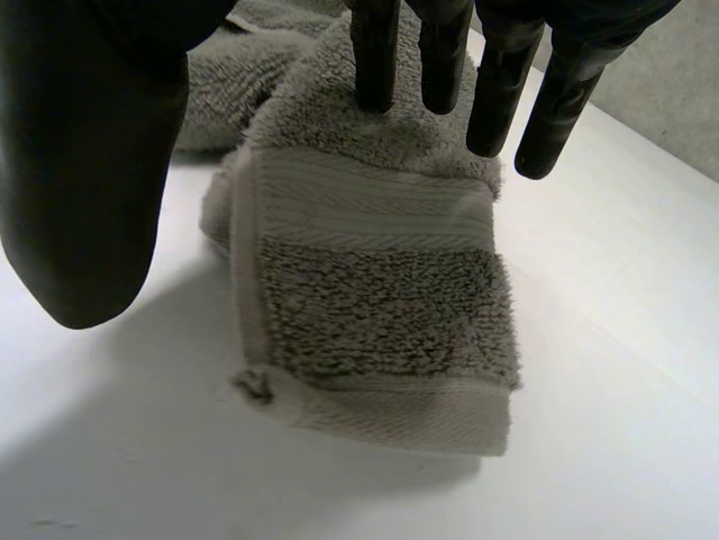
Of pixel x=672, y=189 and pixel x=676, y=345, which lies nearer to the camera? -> pixel x=676, y=345
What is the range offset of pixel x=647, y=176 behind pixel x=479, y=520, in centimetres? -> 30.7
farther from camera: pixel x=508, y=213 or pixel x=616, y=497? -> pixel x=508, y=213
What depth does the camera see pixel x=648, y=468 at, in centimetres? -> 29.2
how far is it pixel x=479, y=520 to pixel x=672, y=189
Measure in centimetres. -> 50.8
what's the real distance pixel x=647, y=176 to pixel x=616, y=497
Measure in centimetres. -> 43.0
